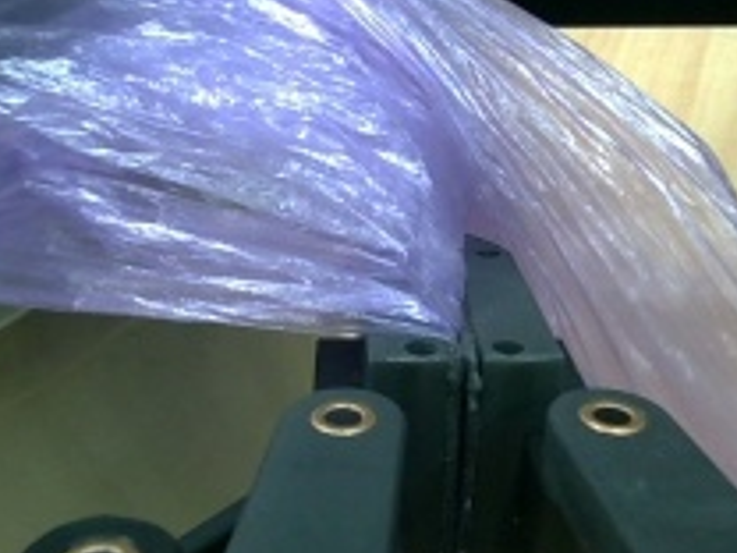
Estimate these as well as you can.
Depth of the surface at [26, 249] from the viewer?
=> 9.9 cm.
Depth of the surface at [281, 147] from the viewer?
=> 10.7 cm.
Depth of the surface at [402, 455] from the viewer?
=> 6.9 cm.
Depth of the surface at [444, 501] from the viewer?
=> 8.8 cm.
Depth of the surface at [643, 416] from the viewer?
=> 7.5 cm.
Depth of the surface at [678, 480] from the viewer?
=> 6.5 cm.
